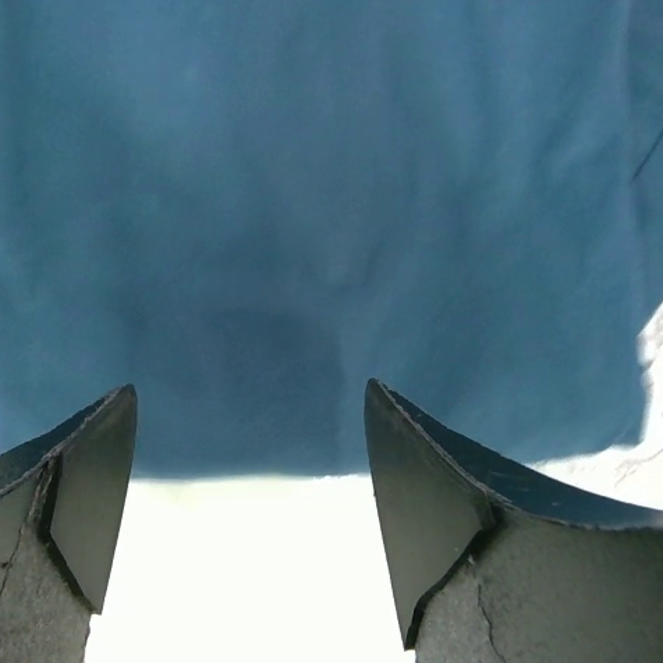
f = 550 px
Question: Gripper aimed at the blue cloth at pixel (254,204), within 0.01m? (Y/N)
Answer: N

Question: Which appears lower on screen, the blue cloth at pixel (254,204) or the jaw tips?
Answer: The jaw tips

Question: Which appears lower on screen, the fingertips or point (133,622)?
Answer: Point (133,622)

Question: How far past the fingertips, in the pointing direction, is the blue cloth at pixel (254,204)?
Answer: About 59mm

